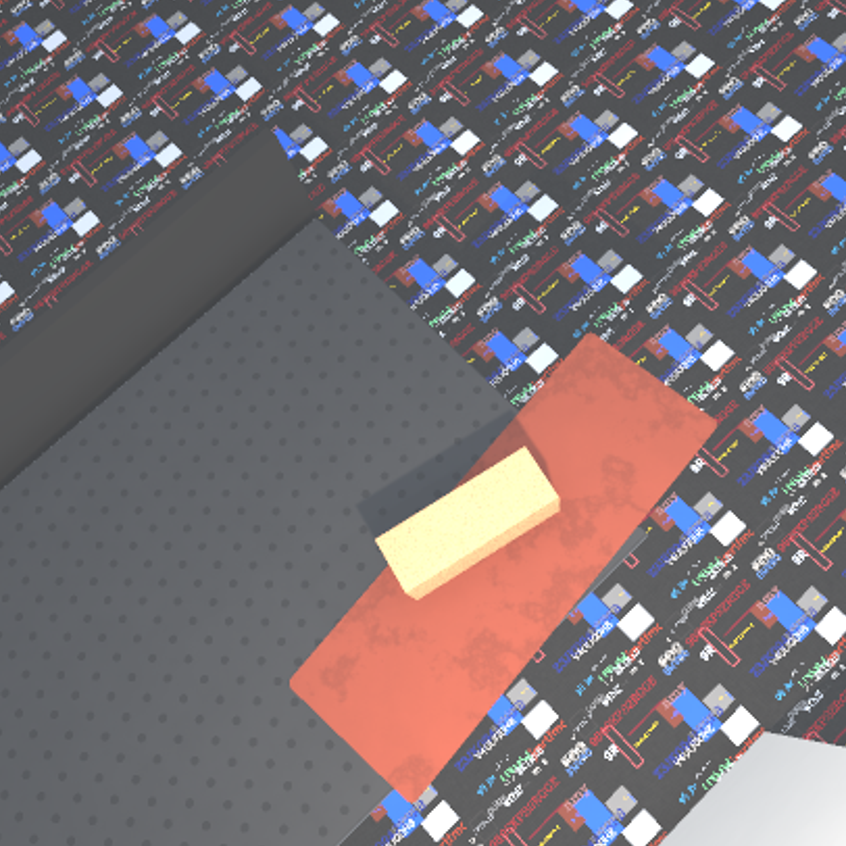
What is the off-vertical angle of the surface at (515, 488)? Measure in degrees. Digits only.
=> 90
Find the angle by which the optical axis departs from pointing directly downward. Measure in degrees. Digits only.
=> 20
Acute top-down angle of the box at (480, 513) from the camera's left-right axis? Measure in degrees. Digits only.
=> 30
